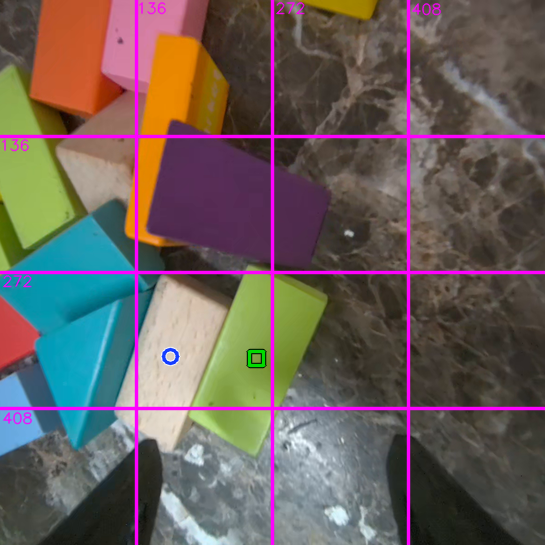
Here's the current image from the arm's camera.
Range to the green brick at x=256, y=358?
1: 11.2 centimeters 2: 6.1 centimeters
1
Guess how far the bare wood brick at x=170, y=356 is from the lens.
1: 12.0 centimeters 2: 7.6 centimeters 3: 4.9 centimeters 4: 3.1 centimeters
1
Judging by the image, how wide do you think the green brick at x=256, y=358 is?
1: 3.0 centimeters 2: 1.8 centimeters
1
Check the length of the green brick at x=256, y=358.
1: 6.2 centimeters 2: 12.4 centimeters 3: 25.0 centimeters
1
